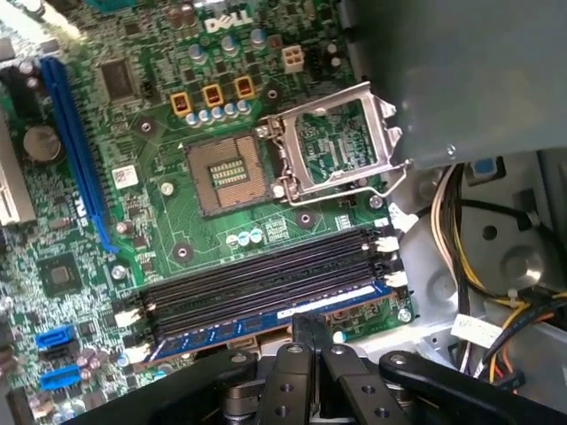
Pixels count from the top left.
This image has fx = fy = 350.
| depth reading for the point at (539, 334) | 17.7 cm. |
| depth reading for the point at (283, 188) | 20.5 cm. |
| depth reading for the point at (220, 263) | 20.8 cm. |
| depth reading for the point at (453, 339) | 22.3 cm. |
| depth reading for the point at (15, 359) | 20.4 cm. |
